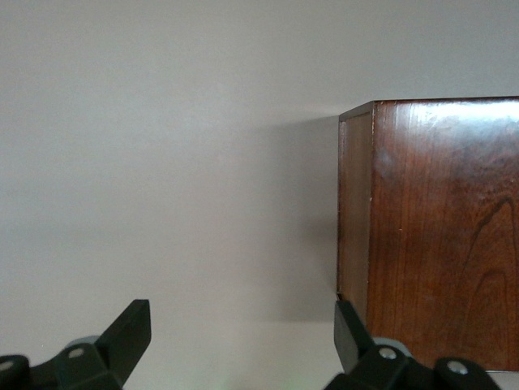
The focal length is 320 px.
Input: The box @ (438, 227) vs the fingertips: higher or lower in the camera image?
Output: Higher
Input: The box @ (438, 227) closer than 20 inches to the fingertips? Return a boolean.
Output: True
